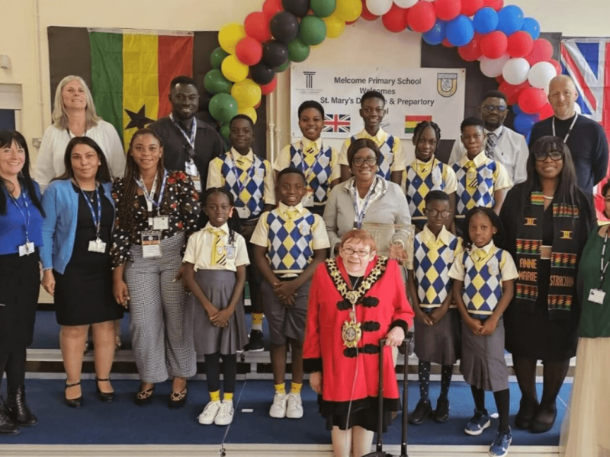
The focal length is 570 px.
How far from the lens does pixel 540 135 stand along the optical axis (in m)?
3.94

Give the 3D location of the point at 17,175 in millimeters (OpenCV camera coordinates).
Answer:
(-1652, -305, 3326)

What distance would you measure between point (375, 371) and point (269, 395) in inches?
57.5

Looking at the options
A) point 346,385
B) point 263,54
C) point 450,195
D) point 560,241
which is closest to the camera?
point 346,385

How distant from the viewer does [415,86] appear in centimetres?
575

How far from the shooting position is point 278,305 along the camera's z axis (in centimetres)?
340

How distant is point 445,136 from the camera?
5813 mm

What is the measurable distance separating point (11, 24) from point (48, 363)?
3.46 metres

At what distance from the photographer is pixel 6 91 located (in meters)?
5.86

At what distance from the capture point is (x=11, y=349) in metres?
3.31

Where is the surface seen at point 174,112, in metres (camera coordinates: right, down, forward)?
(-0.89, -0.79, 3.93)

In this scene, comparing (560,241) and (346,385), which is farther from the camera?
(560,241)

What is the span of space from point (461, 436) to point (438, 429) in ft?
0.47

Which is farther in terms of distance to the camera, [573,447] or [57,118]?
[57,118]

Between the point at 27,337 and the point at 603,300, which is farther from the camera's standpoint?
the point at 27,337

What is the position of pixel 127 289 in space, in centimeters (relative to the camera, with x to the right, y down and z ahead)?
(-109, 37, 356)

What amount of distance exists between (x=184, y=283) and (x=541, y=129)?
8.58 feet

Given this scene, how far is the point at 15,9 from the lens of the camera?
5671mm

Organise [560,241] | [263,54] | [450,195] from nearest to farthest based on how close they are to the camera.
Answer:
[560,241] < [450,195] < [263,54]

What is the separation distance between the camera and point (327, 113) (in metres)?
5.78

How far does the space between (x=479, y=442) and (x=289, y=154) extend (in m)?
2.10

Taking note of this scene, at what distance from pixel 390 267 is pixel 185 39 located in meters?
3.98

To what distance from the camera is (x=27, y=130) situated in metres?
5.85
